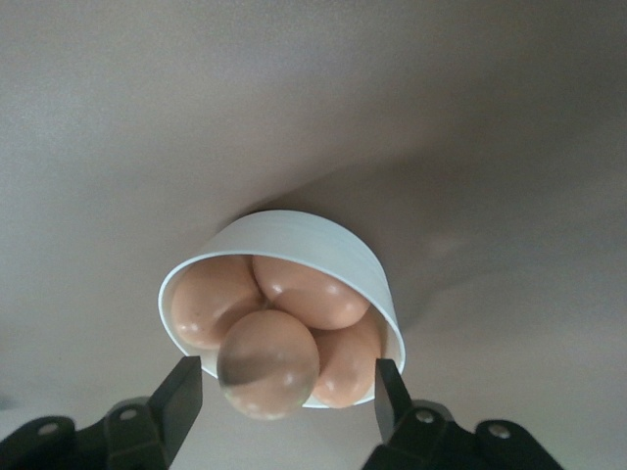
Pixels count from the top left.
Straight-line range from the fingertips to the topmost egg at (268, 362): 2.3 cm.
